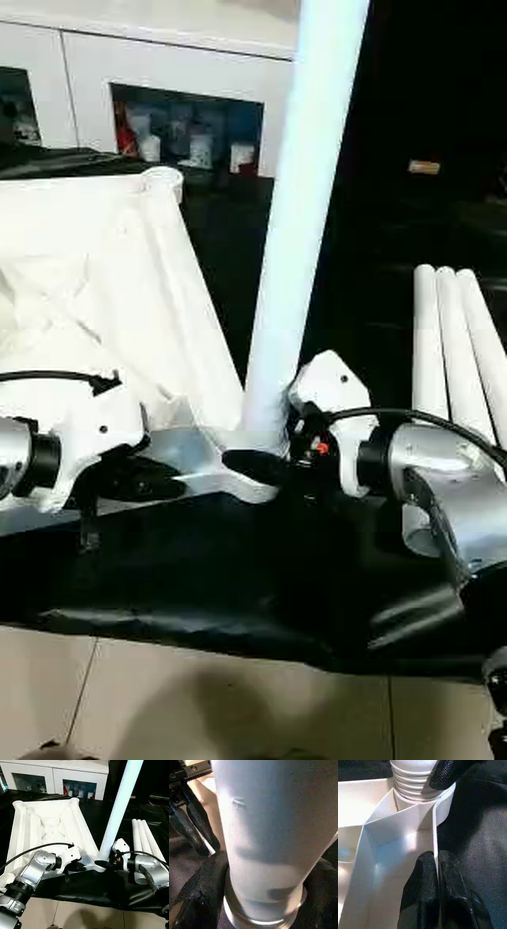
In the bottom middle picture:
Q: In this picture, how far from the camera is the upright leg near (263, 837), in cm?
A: approximately 5 centimetres
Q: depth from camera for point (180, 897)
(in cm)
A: approximately 7 centimetres
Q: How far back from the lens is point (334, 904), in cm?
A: approximately 7 centimetres
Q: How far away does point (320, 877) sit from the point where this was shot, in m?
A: approximately 0.08 metres
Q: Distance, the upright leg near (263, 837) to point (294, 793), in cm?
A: approximately 2 centimetres
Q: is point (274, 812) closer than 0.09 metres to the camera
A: yes
